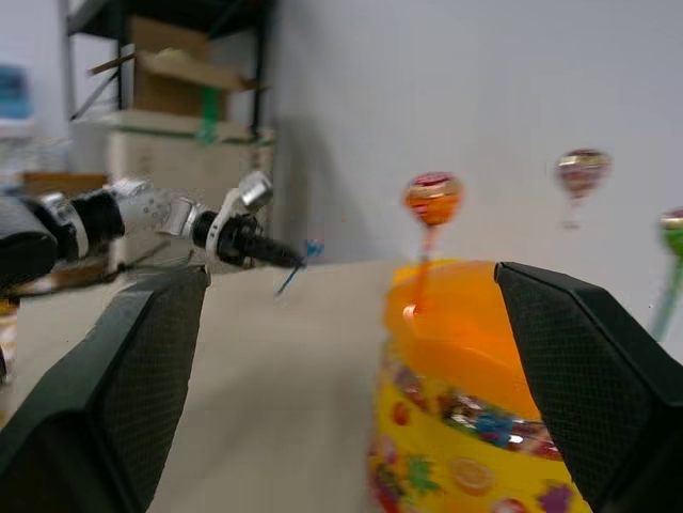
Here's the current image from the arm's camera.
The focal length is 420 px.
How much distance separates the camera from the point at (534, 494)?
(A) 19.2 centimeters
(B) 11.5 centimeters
A

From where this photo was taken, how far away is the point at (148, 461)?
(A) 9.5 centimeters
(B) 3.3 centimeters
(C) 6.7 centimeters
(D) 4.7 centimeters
C

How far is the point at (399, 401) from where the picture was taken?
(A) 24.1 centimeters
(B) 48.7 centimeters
A

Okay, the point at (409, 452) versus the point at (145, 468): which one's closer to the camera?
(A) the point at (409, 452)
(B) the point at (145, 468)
B

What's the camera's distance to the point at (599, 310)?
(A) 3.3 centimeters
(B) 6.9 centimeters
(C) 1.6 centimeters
B

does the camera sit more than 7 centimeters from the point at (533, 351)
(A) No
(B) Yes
B

